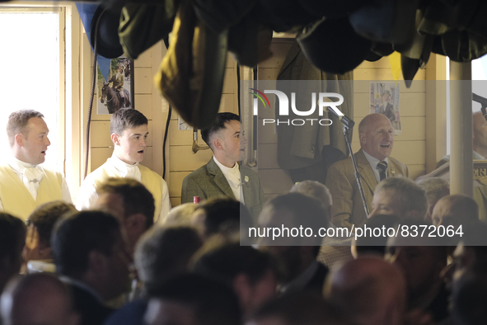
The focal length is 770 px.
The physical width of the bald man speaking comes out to 0.43m.
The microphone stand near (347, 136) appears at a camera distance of 4.87m.
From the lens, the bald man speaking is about 4.76m away.
